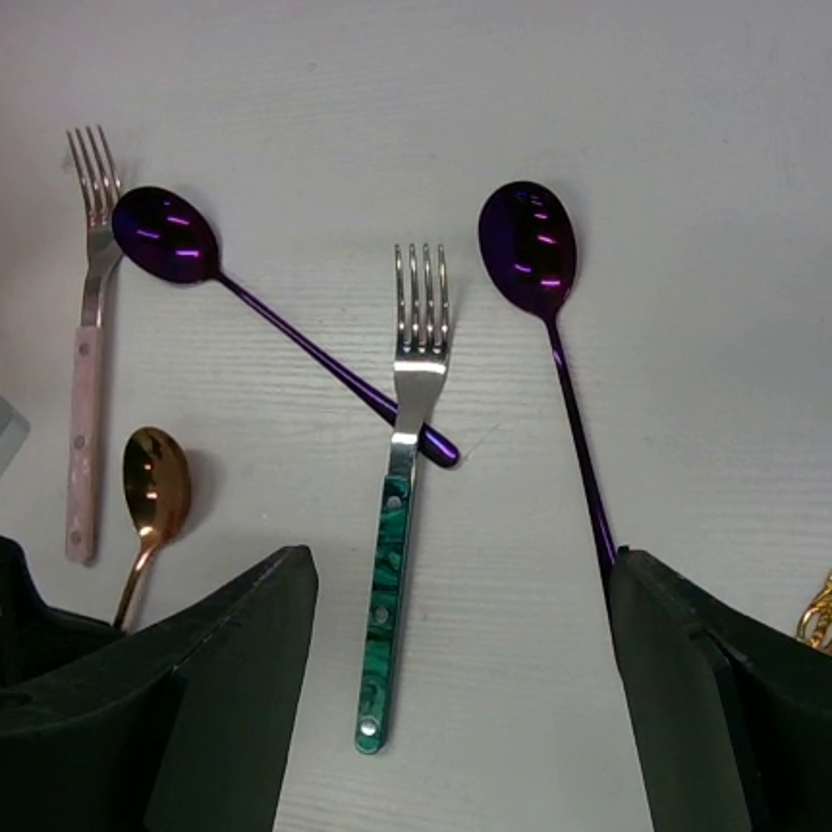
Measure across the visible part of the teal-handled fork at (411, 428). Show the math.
Physical size: about 21.3 cm
Edge pixels: (385, 742), (427, 245)
Size in the image = sqrt((427 - 385)^2 + (742 - 245)^2) = 499 px
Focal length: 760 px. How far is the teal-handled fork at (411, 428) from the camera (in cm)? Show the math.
Distance from the camera = focal length * physical size / size in the image = 760 * 21.3 / 499 = 32.4 cm
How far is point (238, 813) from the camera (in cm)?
10.3
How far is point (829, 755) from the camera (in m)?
0.059
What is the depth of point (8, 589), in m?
0.233
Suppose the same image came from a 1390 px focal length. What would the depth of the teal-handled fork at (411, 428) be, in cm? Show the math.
Distance from the camera = focal length * physical size / size in the image = 1390 * 21.3 / 499 = 59.3 cm
